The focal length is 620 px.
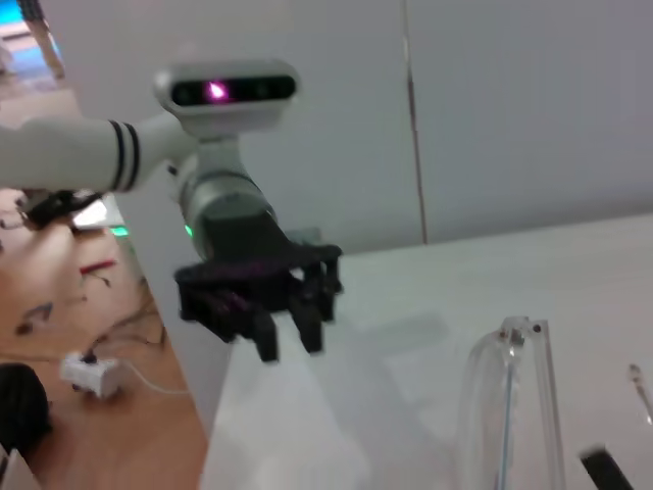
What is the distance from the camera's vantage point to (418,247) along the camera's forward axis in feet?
2.494

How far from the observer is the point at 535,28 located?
0.650 m

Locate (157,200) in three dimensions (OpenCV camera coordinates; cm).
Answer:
(-21.8, -5.8, 77.1)

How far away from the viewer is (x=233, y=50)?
67.0 cm

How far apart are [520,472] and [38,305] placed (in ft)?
6.944

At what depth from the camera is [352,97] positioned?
0.695 meters

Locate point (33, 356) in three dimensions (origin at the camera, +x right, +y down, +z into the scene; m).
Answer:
(-0.930, 0.339, 1.934)

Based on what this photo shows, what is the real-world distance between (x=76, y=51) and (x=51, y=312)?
5.534 feet

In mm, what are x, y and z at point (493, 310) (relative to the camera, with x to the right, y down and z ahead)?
(162, 64, 629)

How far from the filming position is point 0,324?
213.9 centimetres

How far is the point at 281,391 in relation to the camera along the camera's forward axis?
574mm

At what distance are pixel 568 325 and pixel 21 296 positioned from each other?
2189 millimetres

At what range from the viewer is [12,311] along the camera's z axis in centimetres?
220.6

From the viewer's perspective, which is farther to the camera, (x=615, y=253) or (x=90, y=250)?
(x=90, y=250)

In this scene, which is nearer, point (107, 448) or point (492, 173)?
point (492, 173)

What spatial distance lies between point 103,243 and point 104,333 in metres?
0.711

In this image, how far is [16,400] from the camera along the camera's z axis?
1.509 meters

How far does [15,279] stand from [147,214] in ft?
6.355

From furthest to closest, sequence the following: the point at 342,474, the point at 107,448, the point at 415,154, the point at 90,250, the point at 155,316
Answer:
the point at 90,250, the point at 155,316, the point at 107,448, the point at 415,154, the point at 342,474

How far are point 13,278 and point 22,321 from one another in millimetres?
380

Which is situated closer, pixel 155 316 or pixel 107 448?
pixel 107 448

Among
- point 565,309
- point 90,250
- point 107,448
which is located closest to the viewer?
point 565,309

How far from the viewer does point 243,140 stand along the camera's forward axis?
2.378 feet
